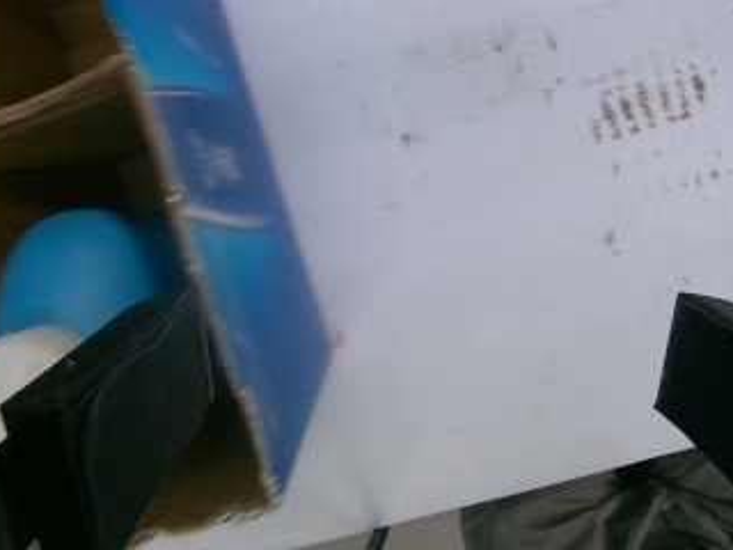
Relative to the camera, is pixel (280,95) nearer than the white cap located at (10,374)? no
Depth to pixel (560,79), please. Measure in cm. ~29.6 centimeters
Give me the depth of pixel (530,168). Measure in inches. ~12.1 inches
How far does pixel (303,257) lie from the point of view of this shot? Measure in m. ~0.321 meters
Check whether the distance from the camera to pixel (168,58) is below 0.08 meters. no
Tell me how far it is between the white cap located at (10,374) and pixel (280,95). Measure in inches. ~8.9 inches
